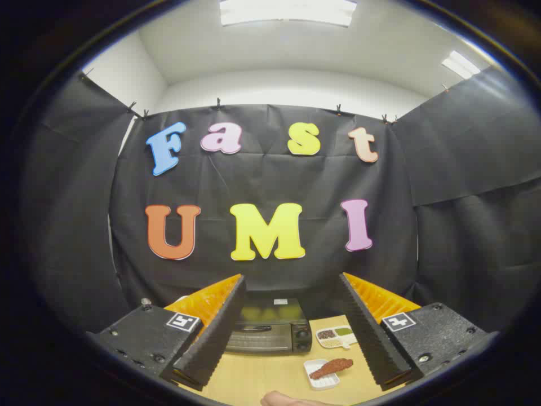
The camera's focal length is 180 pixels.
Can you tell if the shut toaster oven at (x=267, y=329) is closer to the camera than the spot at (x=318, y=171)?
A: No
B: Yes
B
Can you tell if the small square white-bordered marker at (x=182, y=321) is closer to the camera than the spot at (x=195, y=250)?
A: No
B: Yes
B
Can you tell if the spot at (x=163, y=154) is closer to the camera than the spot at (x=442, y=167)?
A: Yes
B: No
B
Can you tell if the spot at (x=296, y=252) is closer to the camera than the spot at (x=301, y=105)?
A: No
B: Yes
B
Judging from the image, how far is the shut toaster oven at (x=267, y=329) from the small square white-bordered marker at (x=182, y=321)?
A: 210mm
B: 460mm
B
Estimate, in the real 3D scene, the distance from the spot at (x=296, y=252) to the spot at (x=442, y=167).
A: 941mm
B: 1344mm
A
